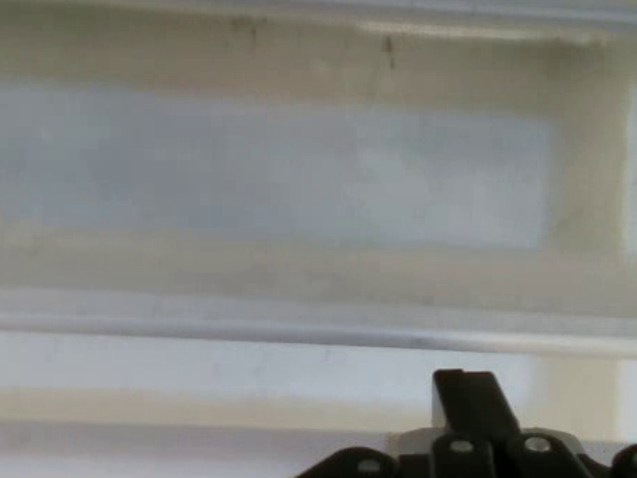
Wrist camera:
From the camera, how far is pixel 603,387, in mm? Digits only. 377
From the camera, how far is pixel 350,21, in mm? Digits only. 427
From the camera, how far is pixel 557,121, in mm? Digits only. 420
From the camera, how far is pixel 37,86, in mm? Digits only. 400
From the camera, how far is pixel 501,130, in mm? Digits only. 416
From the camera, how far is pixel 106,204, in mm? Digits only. 382
